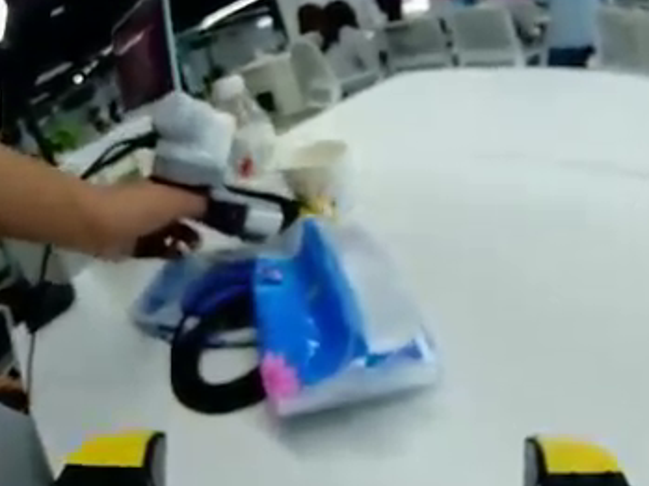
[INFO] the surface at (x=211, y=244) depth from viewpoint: 473 mm
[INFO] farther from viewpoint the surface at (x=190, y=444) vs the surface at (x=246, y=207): the surface at (x=246, y=207)
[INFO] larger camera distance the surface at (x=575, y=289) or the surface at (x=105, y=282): the surface at (x=105, y=282)
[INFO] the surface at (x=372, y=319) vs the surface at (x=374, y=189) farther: the surface at (x=374, y=189)
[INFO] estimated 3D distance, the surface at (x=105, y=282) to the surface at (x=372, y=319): 432 mm
